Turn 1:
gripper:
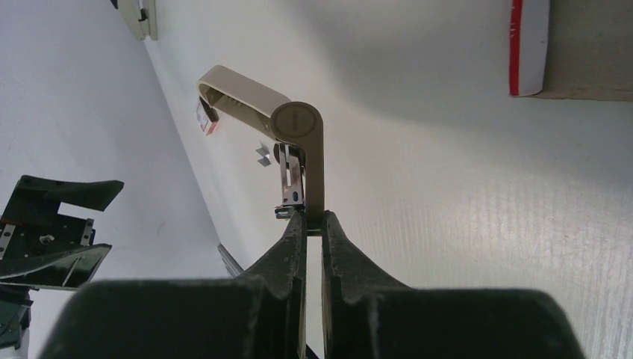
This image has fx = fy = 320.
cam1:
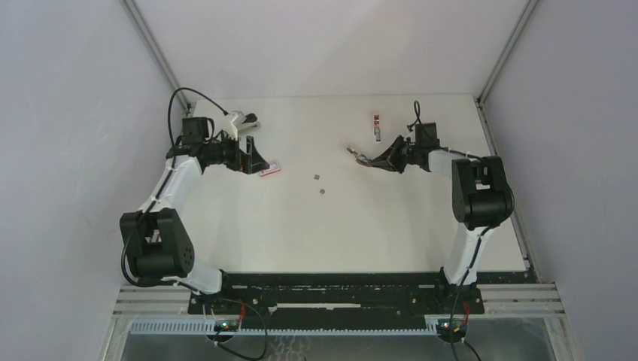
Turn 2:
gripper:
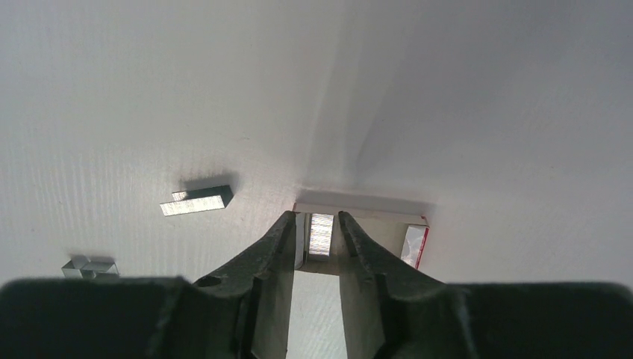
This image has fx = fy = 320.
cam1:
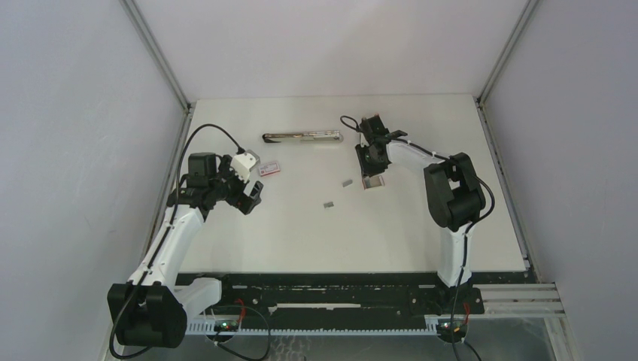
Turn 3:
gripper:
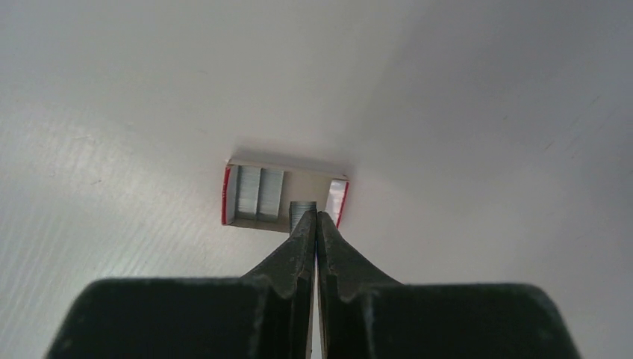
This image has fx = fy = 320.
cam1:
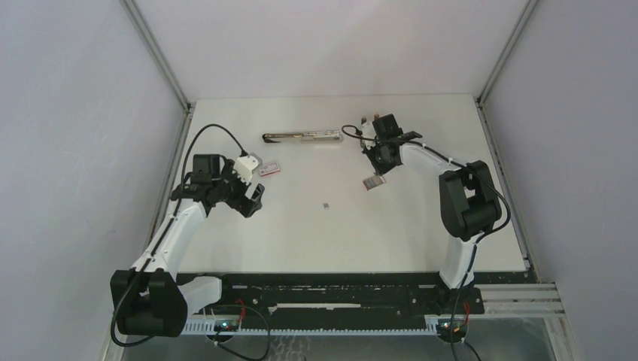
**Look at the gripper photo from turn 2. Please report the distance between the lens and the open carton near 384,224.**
0.163 m.

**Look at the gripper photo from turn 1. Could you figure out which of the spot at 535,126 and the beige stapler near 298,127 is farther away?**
The beige stapler near 298,127.

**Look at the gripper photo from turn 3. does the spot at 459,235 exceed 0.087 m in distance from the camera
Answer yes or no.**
Yes.

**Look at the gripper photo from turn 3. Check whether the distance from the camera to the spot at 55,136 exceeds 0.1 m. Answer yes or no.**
Yes.

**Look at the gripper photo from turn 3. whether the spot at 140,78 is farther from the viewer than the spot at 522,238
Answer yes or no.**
No.

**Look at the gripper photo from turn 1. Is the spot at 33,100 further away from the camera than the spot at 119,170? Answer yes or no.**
No.

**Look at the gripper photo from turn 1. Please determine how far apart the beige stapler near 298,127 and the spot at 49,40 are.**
0.743 m.

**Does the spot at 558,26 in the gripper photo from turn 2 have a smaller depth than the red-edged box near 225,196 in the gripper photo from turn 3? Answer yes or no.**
Yes.

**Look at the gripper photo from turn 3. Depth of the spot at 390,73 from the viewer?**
0.169 m.

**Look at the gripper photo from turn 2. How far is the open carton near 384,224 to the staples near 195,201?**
0.097 m.

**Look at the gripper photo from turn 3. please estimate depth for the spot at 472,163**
0.192 m.

